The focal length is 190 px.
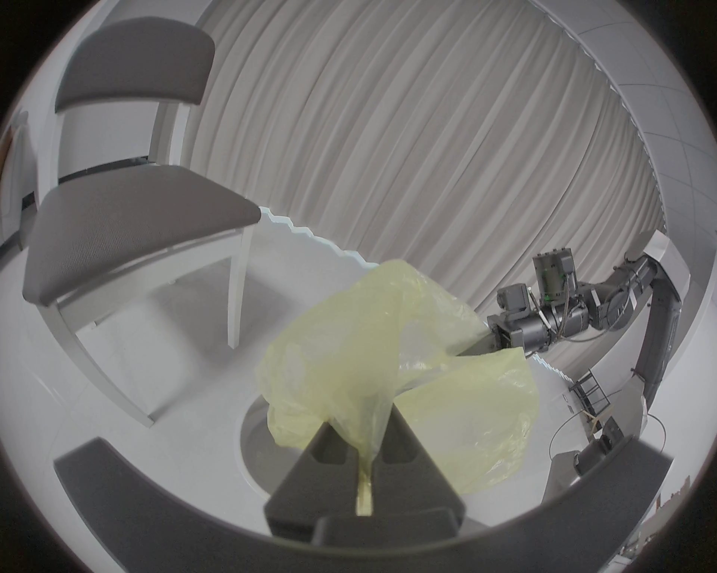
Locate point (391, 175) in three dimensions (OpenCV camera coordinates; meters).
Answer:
(0.206, -0.731, 1.141)

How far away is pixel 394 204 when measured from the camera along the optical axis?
3.989ft

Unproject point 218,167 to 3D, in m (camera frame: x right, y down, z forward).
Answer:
(-1.091, -0.938, 1.142)

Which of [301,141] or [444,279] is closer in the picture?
[301,141]

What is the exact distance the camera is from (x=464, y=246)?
1285mm

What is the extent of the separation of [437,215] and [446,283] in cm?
54.1

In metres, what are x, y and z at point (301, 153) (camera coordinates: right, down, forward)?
(-0.380, -0.888, 1.097)

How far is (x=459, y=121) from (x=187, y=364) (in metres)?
1.742

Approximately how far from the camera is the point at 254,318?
0.650 m

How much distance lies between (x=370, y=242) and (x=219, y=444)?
1.334m

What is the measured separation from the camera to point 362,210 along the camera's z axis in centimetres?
123.3

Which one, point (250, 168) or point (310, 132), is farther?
point (250, 168)

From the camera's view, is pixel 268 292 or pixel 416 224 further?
pixel 416 224

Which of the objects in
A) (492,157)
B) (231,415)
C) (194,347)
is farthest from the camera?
(492,157)

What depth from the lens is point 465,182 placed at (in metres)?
1.085

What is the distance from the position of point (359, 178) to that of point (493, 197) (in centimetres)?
92.3

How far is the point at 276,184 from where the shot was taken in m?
1.217

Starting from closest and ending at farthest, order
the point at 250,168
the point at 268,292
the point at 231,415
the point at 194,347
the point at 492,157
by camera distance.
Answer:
1. the point at 231,415
2. the point at 194,347
3. the point at 268,292
4. the point at 492,157
5. the point at 250,168

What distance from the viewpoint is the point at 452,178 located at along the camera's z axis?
3.454ft

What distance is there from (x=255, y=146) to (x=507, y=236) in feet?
6.377

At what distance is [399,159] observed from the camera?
1.086 meters

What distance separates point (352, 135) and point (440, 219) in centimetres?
80.0

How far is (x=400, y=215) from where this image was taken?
1.234m
